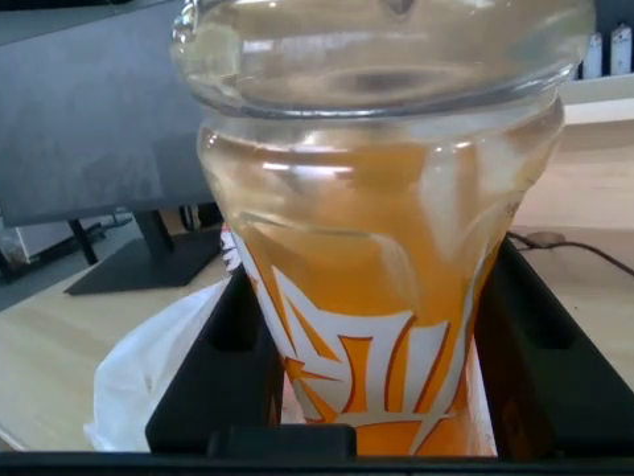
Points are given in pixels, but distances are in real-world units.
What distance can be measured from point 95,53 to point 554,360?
762 millimetres

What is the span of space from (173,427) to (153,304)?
607mm

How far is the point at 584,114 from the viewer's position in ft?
1.204

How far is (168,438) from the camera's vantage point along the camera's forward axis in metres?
0.068

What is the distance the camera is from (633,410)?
6.5cm

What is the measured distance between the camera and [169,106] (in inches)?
26.02

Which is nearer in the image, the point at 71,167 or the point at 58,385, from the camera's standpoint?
the point at 58,385

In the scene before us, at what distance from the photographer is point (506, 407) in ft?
0.274

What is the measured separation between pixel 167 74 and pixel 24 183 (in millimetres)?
312

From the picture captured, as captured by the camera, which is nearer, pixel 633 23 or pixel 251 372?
pixel 251 372

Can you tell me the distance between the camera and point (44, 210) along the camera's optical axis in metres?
0.747

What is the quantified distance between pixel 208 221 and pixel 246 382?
2.674 feet

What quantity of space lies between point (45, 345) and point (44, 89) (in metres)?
0.390

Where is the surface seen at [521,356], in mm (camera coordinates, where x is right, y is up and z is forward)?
(37, -22, 77)

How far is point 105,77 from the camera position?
67.5 cm

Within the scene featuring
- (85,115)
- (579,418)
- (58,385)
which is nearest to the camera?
(579,418)

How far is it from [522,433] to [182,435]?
0.057 meters

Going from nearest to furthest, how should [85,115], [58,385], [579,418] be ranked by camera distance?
[579,418], [58,385], [85,115]

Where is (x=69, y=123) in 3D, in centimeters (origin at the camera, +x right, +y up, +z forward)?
(-38.4, 17.8, 70.1)

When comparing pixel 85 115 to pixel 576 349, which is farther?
pixel 85 115

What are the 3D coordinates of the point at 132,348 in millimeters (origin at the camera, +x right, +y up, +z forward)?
(-158, -95, 385)

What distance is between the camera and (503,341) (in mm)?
87

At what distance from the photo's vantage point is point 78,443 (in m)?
0.401
